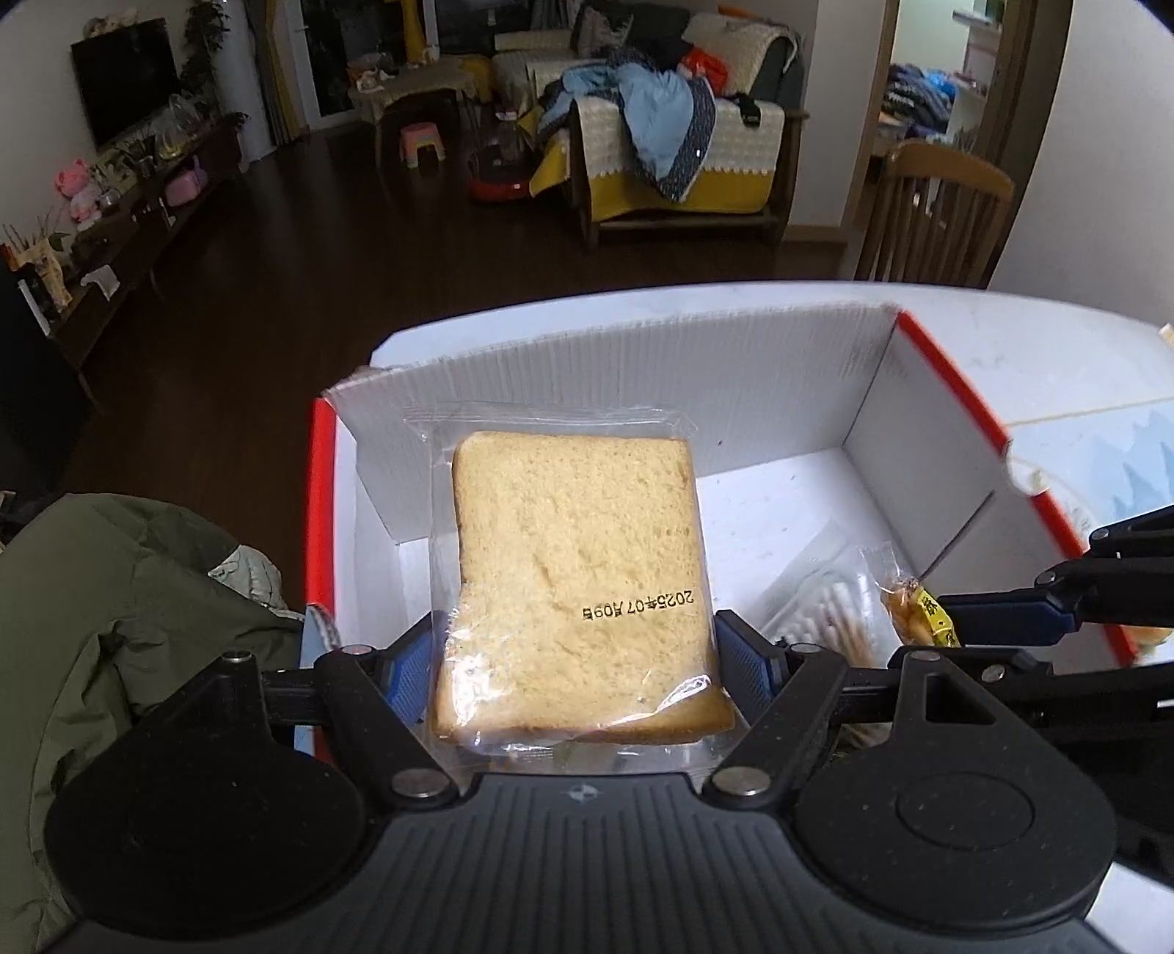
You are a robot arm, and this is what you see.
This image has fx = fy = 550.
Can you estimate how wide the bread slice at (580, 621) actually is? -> 6.5 cm
